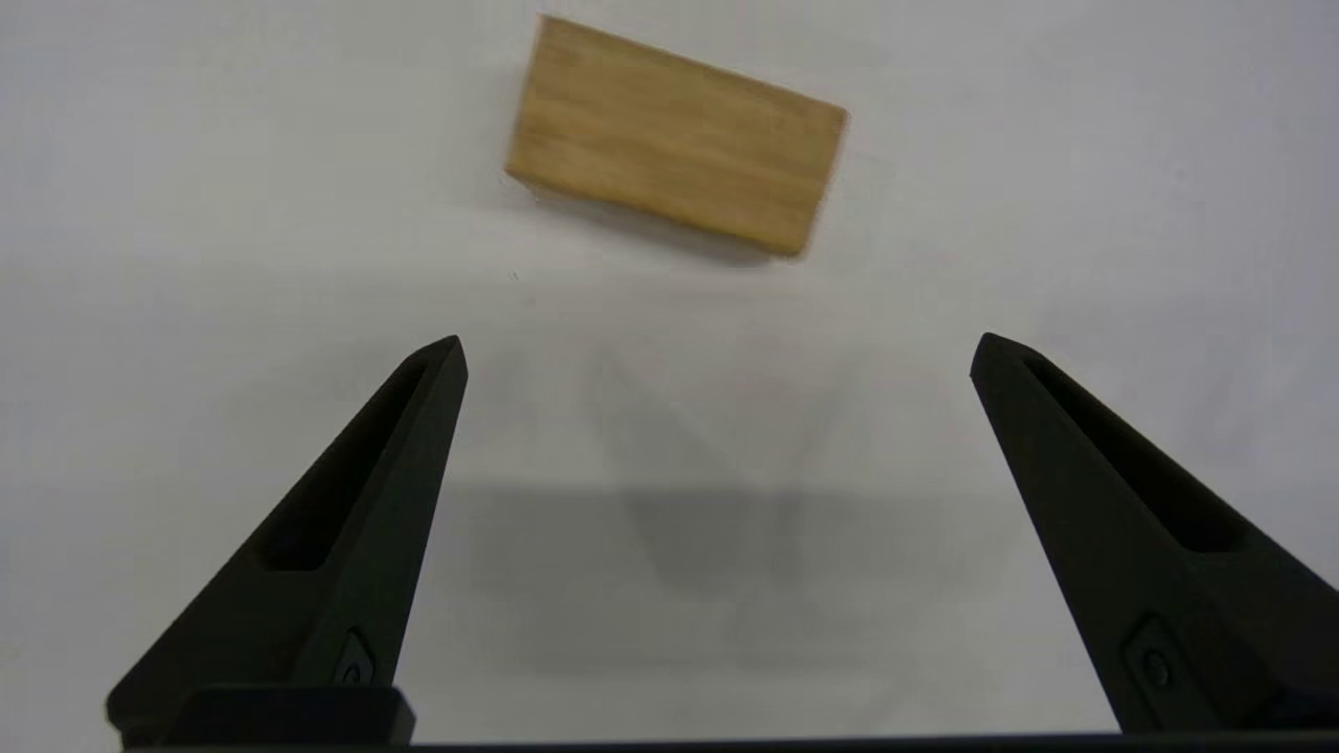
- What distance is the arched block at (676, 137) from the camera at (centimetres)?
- 12.5 centimeters.
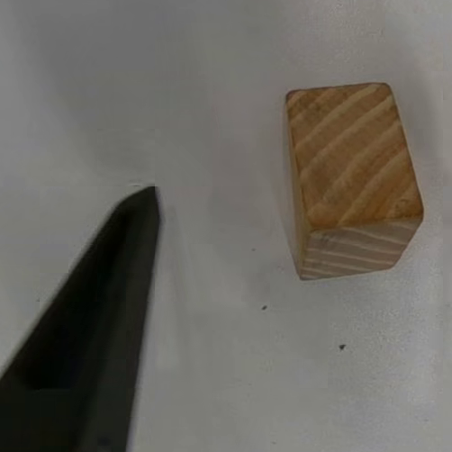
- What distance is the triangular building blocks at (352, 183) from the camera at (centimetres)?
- 12.7 centimeters.
